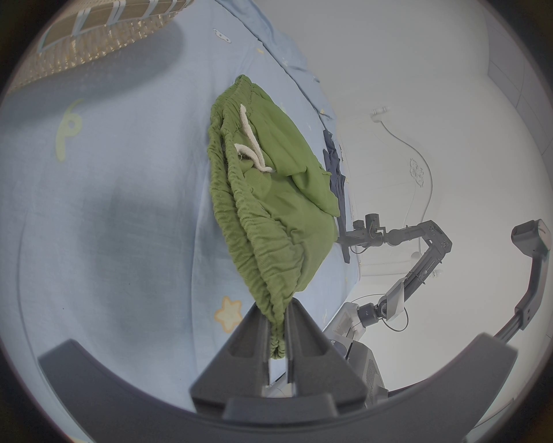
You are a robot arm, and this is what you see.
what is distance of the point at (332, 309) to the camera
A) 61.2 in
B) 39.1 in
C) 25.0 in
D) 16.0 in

D)

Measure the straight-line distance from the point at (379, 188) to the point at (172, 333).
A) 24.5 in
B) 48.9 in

B)

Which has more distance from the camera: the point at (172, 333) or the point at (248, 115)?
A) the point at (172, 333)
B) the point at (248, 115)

B)

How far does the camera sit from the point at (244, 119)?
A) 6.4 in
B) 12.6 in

A)

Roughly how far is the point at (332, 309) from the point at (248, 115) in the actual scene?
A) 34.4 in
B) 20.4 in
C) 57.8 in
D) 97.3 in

B)

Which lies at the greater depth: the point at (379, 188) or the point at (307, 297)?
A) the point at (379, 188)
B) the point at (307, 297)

A)

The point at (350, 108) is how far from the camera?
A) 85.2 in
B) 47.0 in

B)

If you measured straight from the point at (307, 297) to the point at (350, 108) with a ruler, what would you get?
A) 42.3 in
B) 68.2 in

B)

